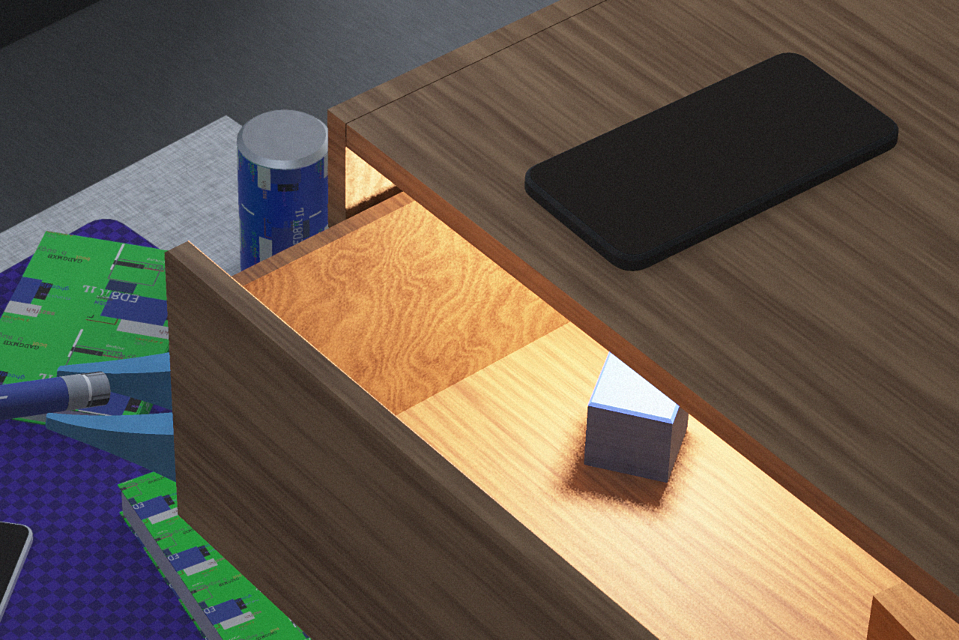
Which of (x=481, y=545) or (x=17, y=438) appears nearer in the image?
(x=481, y=545)

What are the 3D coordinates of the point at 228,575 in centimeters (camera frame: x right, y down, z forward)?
(-15.9, 16.2, 201.4)

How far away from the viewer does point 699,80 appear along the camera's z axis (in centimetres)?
134.8

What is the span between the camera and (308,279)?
132.9 centimetres

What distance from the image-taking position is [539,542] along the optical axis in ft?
3.790

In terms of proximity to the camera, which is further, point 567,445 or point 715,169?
point 567,445

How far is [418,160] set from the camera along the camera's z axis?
1.301 metres

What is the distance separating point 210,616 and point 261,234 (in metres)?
0.342

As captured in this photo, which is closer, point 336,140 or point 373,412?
point 373,412

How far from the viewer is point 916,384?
47.41 inches

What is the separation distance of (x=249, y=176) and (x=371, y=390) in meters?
0.818

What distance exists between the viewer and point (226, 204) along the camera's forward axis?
2.340 m

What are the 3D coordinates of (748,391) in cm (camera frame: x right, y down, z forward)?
(10.1, 2.7, 119.9)

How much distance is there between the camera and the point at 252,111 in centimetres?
348.3

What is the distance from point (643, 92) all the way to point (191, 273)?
212 mm

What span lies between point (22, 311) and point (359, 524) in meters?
1.015

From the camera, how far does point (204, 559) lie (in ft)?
6.642

